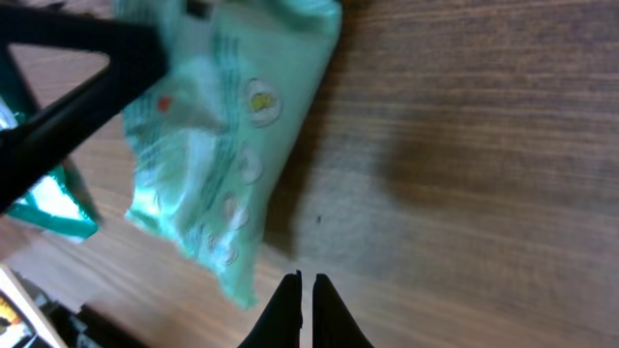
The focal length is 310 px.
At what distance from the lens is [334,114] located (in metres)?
0.103

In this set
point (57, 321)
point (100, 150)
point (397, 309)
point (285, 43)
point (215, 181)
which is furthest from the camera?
point (57, 321)

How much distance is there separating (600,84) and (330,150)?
0.232 ft

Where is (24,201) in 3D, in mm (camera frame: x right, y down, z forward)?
(-254, 26, 280)

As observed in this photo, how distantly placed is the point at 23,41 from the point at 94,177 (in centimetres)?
16.6

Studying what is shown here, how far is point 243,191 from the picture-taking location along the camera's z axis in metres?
0.103

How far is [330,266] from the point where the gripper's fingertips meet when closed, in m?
0.045

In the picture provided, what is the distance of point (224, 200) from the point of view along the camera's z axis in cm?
10.7

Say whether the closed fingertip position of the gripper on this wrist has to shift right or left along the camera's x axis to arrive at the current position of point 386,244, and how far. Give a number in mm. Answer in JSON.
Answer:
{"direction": "right", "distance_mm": 30}

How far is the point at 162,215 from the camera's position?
0.377 feet

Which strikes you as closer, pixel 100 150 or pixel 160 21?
pixel 160 21

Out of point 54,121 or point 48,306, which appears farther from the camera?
point 48,306

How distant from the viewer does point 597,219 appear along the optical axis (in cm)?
7.9

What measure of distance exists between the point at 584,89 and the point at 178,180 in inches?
4.52

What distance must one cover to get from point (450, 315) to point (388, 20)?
0.347ft

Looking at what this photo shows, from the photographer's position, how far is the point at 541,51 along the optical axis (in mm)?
69

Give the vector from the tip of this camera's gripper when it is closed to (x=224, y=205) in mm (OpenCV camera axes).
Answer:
(-28, -24, 13)

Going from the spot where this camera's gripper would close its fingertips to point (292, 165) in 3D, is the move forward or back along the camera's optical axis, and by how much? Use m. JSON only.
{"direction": "forward", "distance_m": 0.027}

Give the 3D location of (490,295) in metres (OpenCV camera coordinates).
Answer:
(0.062, 0.041, 0.105)

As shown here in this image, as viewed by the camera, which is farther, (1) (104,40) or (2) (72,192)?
(2) (72,192)

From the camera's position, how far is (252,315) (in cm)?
19.7

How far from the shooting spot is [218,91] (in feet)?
0.298

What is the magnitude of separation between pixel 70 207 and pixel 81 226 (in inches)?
0.77

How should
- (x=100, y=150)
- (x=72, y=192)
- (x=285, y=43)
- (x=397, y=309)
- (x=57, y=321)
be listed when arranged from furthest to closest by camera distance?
(x=57, y=321) > (x=72, y=192) > (x=100, y=150) > (x=397, y=309) > (x=285, y=43)

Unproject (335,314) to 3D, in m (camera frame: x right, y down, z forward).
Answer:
(0.006, 0.030, 0.067)

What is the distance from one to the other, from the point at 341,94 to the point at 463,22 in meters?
0.037

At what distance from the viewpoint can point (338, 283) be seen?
0.141 m
